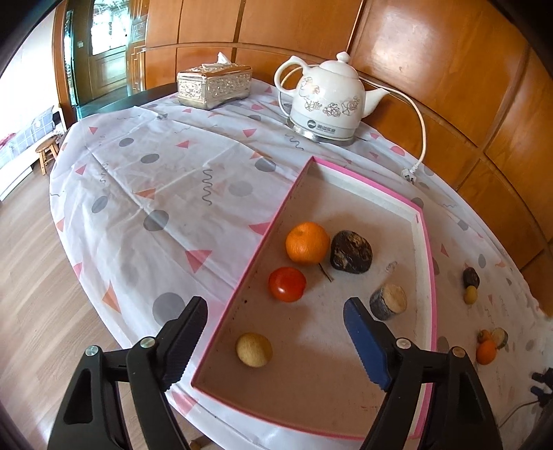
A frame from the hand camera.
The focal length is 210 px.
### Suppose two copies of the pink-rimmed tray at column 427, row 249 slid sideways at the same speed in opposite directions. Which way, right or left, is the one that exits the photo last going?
left

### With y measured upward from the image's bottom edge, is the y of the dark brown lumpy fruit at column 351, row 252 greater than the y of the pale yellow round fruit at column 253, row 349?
yes

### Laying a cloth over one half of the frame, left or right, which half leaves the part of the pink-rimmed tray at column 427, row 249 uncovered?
left

